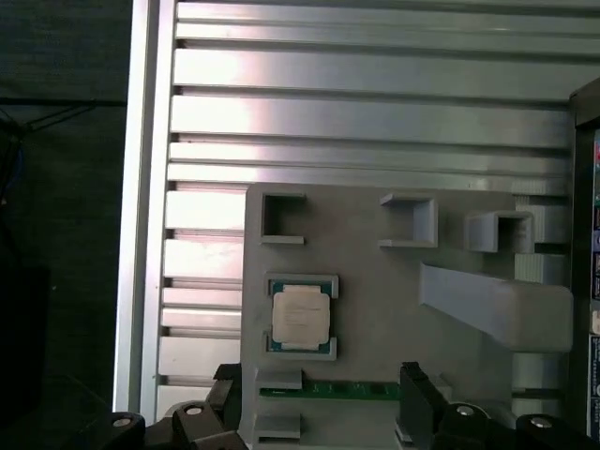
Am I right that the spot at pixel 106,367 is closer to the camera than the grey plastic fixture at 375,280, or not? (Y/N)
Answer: N
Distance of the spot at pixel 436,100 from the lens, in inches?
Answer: 12.2 inches
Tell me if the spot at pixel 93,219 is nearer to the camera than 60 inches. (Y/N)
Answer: Y
